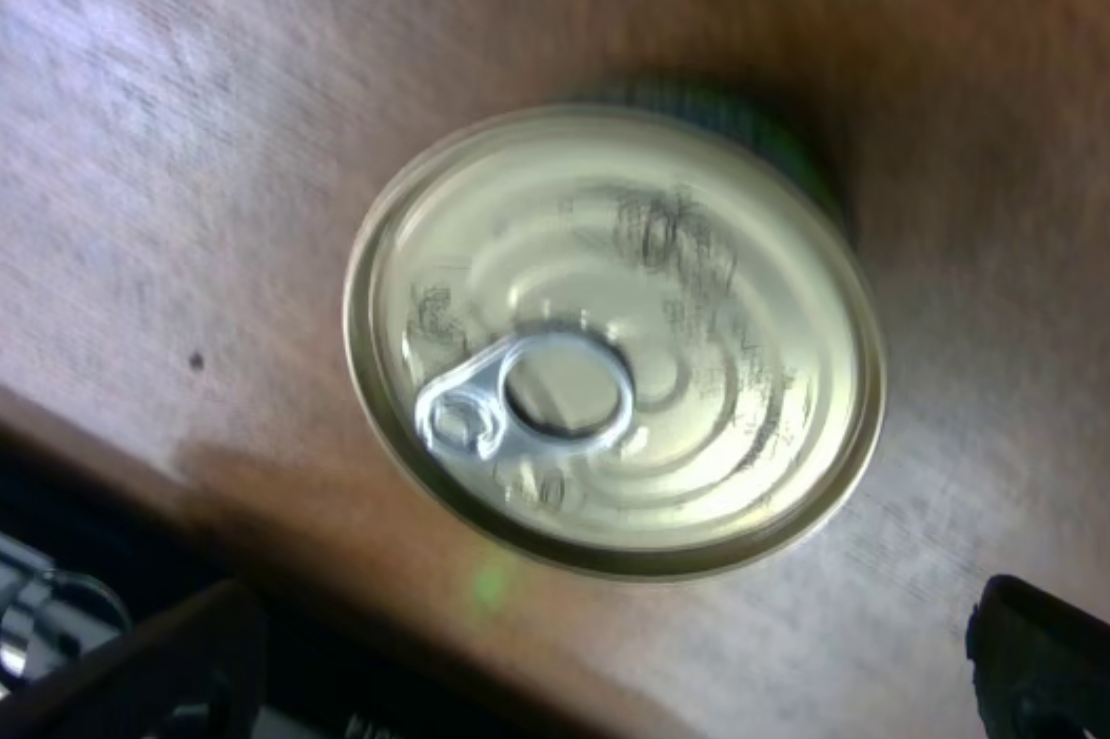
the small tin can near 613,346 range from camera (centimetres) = 9.1
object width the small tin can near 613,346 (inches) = 2.9
